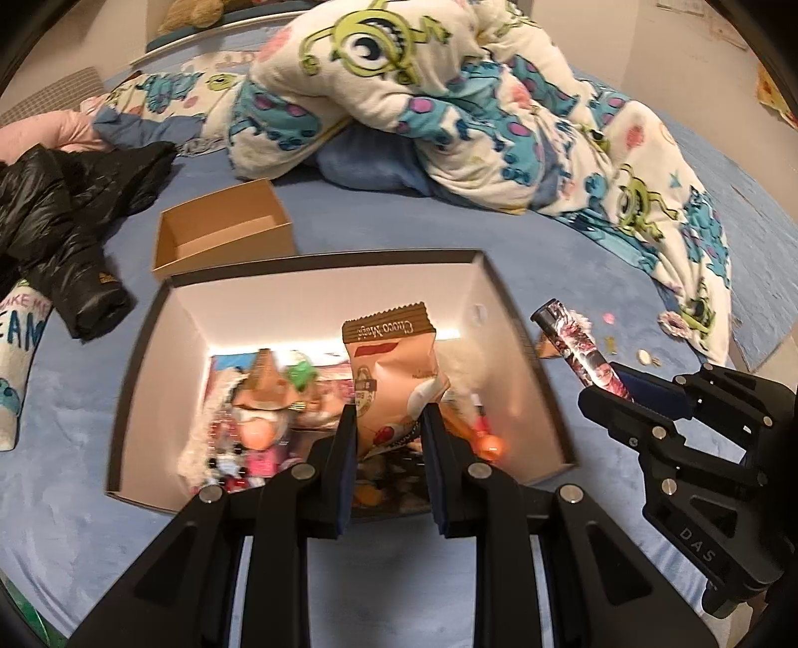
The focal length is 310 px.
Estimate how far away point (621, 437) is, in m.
0.114
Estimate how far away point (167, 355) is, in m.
0.228
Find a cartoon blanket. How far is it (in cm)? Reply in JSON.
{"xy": [497, 115], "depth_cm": 46.8}
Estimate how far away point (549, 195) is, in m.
0.533
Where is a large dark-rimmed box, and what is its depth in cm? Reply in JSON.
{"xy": [248, 307], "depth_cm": 28.0}
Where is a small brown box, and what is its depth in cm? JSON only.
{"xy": [242, 224], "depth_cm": 47.4}
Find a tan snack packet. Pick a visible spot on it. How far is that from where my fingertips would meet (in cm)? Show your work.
Where the fingertips would meet: pixel (390, 413), depth: about 13.1 cm
Tan snack packet: pixel (397, 377), depth: about 10.8 cm
Ahead = object depth - fingertip depth = 10.8 - 13.1 = -2.3 cm
Right of the fingertips: about 0.2 cm
Down from the fingertips: about -1.9 cm
Distance = sqrt(ahead^2 + right^2 + down^2) = sqrt((-2.3)^2 + 0.2^2 + (-1.9)^2) = 3.0 cm
